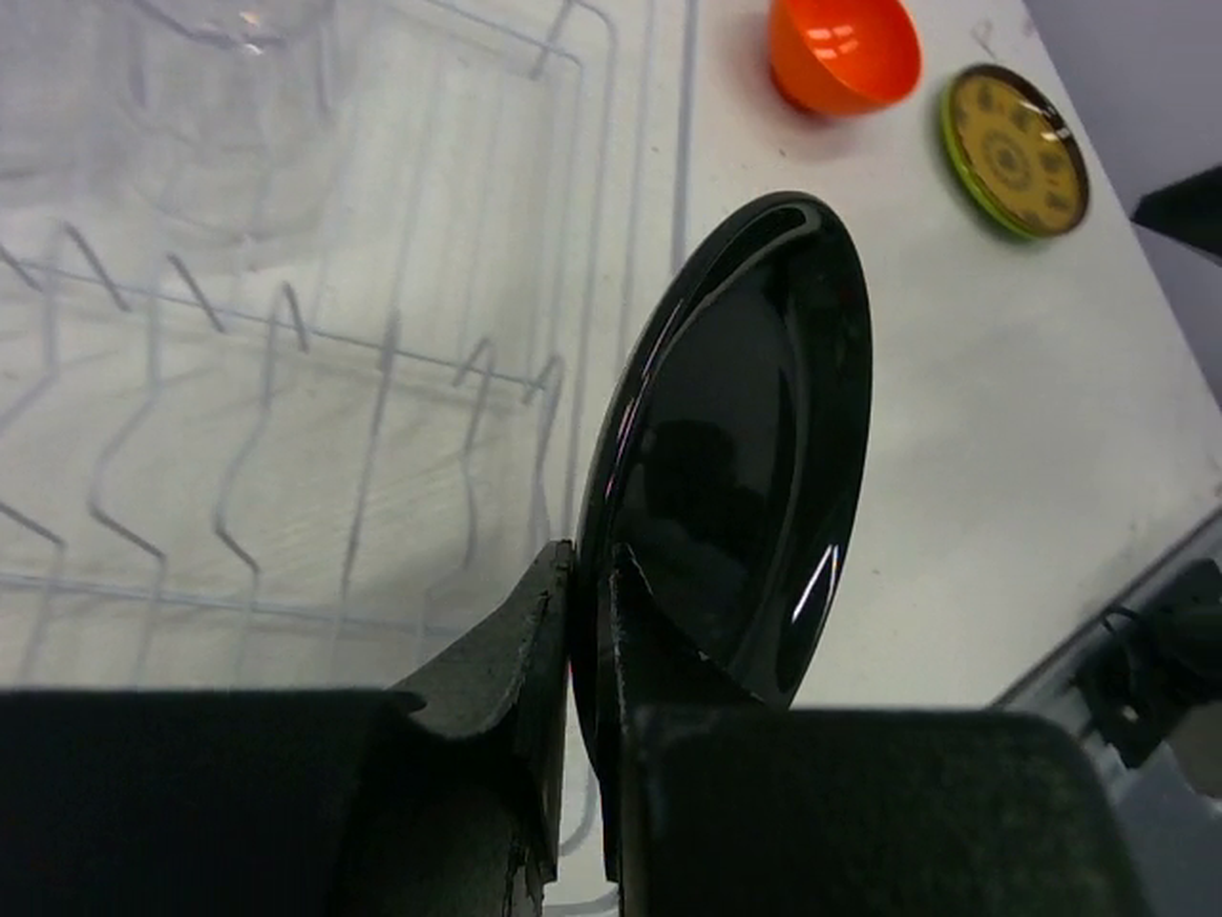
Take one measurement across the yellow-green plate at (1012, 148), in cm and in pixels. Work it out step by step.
True size: about 14.9 cm
Edges: (960, 73), (1066, 232)
Size in the image = sqrt((1066 - 960)^2 + (232 - 73)^2) = 191 px
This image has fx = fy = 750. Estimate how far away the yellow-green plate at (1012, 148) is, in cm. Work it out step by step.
Depth = focal length * true size / size in the image = 750 * 14.9 / 191 = 58.5 cm
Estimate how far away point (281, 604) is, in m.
0.287
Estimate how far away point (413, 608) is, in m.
0.308
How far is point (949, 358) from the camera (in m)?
0.504
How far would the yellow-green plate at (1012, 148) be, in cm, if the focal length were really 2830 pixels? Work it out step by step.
Depth = focal length * true size / size in the image = 2830 * 14.9 / 191 = 220.8 cm
